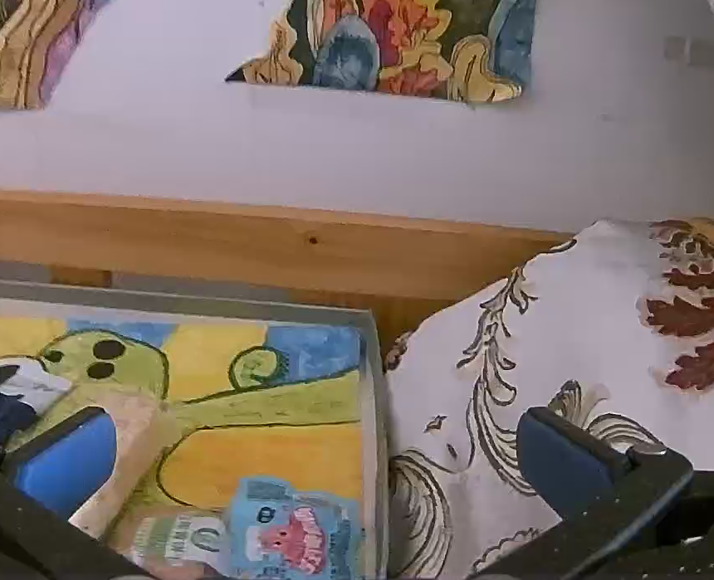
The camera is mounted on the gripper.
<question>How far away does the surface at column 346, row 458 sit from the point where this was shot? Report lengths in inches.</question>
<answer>Around 13.9 inches.</answer>
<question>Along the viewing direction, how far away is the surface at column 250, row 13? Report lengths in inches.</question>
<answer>17.8 inches, roughly.</answer>
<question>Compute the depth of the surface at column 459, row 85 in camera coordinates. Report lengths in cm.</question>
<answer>It's 47.4 centimeters away.</answer>
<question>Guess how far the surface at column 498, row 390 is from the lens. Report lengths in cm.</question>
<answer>31.7 centimeters from the camera.</answer>
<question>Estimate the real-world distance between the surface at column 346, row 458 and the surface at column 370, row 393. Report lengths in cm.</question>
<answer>5.6 centimeters or so.</answer>
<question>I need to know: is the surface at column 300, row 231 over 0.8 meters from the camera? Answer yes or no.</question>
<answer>No.</answer>
